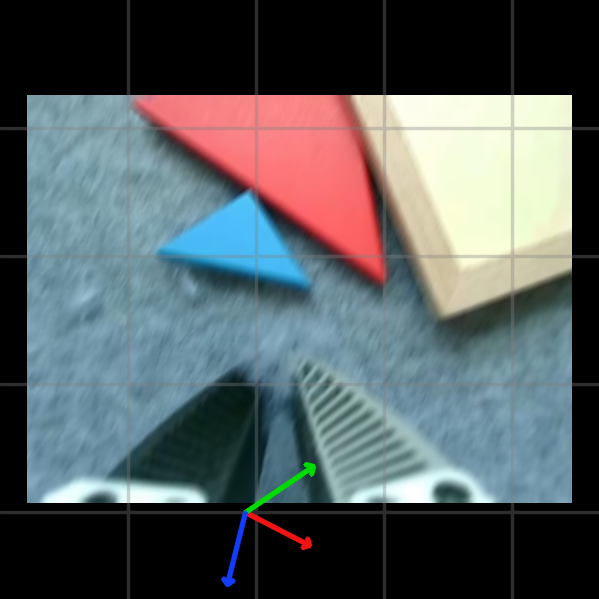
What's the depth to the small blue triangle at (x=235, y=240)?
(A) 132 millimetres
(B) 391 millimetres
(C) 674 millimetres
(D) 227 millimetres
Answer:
(A) 132 millimetres
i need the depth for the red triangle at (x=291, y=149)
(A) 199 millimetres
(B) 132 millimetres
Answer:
(B) 132 millimetres
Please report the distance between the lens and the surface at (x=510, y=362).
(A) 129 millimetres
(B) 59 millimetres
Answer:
(A) 129 millimetres
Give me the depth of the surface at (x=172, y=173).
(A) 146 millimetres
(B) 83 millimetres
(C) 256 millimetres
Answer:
(A) 146 millimetres
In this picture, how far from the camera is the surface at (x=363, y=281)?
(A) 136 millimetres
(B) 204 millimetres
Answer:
(A) 136 millimetres
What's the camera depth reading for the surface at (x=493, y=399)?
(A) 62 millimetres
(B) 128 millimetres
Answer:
(B) 128 millimetres
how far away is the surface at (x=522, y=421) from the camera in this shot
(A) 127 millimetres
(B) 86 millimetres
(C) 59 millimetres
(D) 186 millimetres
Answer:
(A) 127 millimetres
